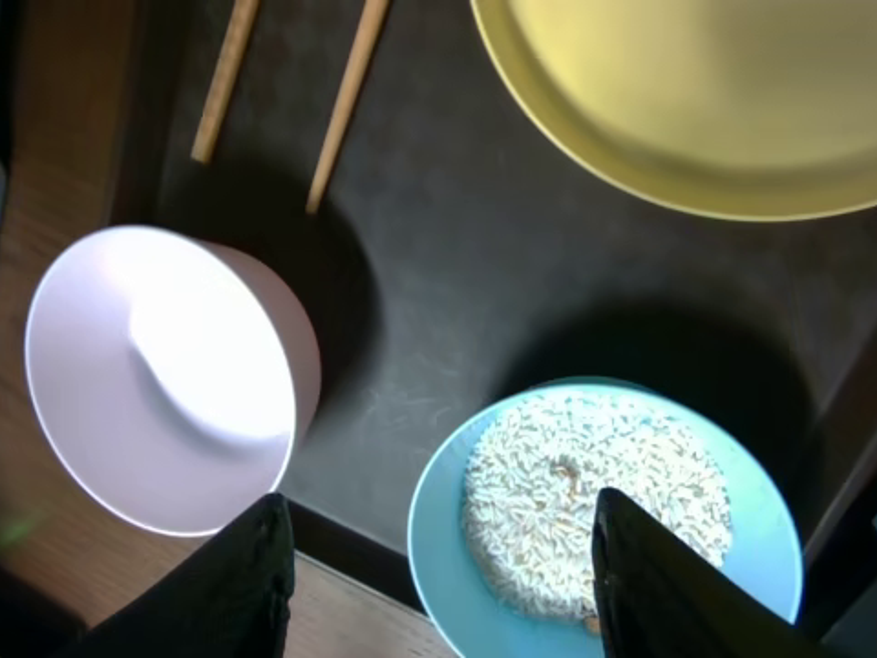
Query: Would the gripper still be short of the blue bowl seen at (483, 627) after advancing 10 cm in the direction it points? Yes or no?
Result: no
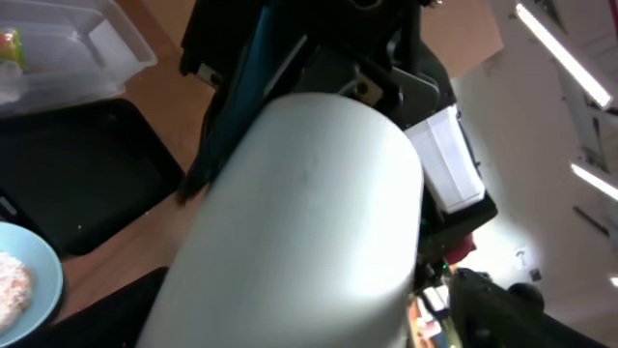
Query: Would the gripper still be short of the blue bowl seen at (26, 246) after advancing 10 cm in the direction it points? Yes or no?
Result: yes
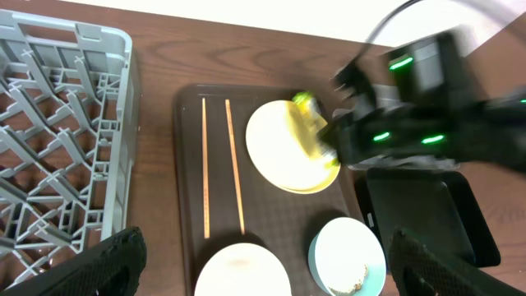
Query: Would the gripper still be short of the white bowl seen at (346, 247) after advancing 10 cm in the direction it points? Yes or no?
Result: yes
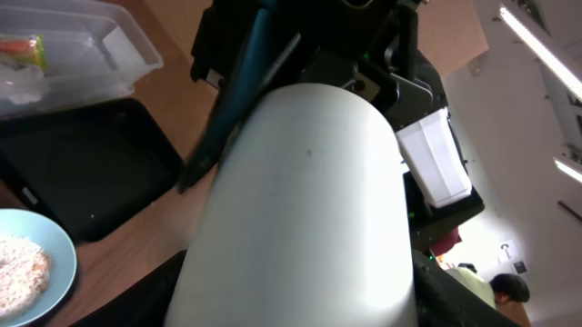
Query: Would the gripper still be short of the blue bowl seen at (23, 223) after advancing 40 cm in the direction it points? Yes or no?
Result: no
